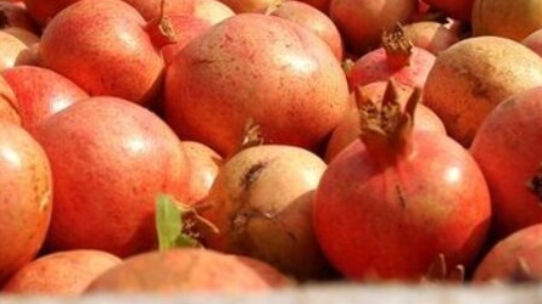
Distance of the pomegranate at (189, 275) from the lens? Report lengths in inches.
Seen from the camera, the pomegranate at (189, 275) lies at a depth of 19.4 inches.
